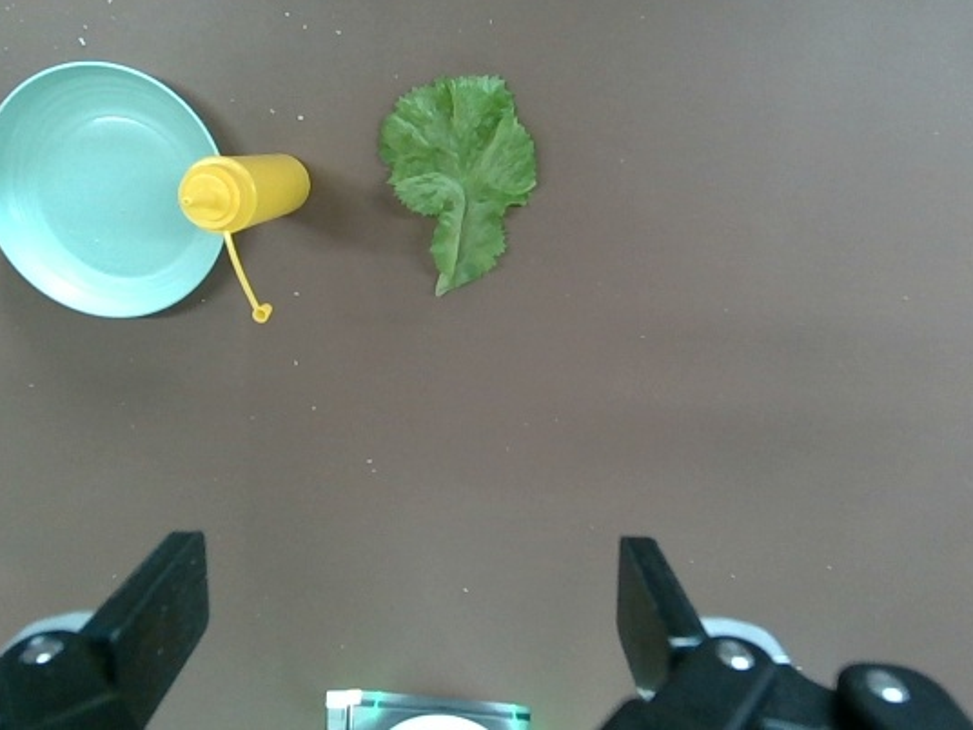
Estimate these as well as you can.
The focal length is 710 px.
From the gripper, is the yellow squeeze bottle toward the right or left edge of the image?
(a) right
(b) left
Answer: b
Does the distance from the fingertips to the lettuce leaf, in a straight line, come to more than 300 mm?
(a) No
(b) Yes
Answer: b
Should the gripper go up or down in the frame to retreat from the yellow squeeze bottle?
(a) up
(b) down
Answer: b
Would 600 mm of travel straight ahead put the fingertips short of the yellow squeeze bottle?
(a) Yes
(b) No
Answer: b
